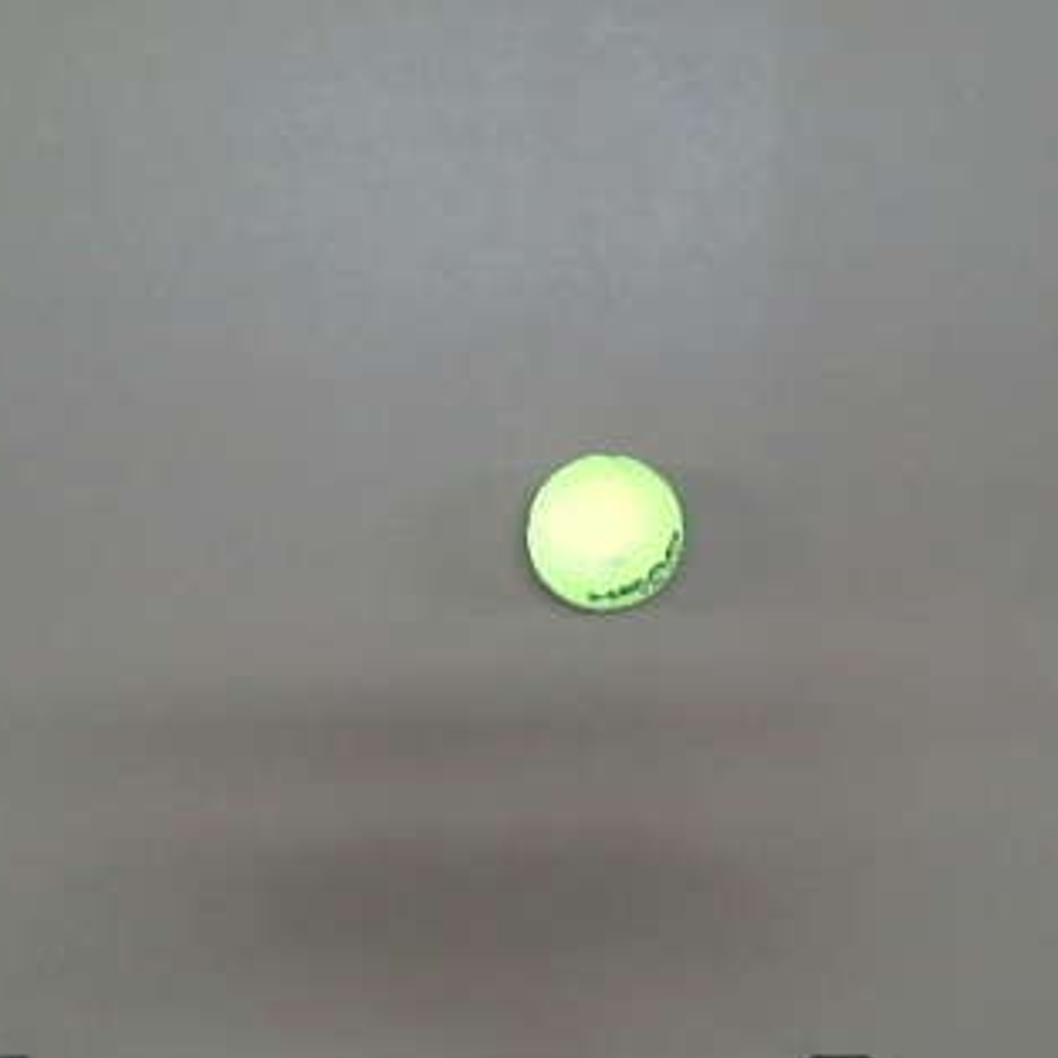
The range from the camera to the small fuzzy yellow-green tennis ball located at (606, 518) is 55 cm.
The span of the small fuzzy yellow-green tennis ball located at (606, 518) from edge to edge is 6 cm.
